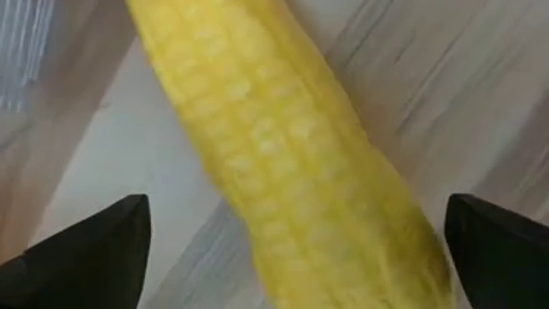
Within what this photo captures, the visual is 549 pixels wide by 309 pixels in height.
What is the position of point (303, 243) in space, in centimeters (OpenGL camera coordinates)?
(0.6, -1.8, -9.9)

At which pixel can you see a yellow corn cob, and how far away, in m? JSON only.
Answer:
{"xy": [280, 161], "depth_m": 0.096}

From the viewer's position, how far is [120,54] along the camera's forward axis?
0.129 meters

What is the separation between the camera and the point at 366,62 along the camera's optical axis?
120 millimetres

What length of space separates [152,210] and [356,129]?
7.4 centimetres

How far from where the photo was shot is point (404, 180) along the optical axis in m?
0.129

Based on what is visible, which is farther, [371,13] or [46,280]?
[371,13]

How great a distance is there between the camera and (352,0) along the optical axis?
0.376 ft

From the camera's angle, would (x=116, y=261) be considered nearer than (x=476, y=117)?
Yes

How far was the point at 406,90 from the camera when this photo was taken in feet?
0.395

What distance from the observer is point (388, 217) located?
9.7 cm

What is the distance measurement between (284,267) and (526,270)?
4.5cm

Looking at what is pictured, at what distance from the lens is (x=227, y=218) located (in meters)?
0.142

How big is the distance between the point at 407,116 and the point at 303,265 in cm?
4.9

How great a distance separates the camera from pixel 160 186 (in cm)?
14.2

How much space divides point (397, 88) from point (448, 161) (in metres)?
0.024

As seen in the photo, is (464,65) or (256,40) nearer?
(256,40)

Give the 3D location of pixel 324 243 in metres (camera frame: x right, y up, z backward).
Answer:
(0.010, -0.018, -0.098)
